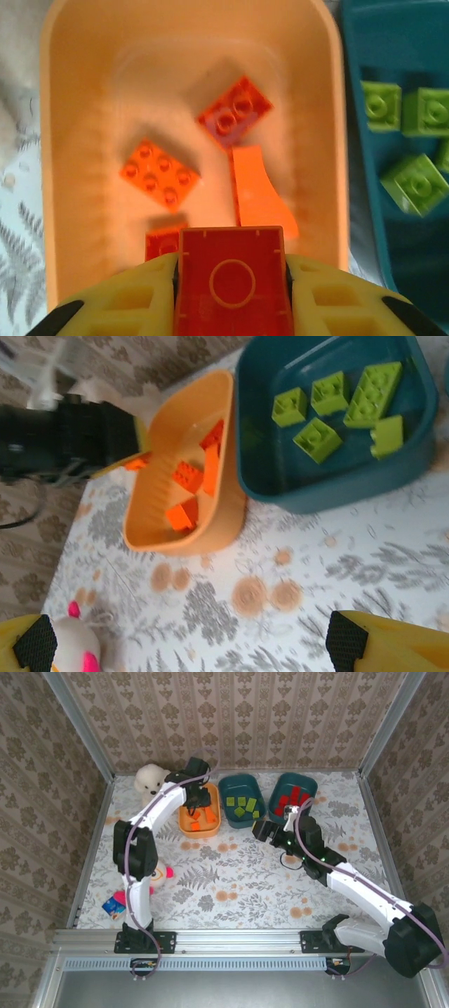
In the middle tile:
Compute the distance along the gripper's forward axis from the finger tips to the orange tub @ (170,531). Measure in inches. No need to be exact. Around 13 in to go.
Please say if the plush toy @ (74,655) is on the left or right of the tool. Left.
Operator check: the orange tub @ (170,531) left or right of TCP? Left, as far as I can tell.
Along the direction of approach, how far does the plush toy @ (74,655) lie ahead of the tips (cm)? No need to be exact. That'd be 22 cm.
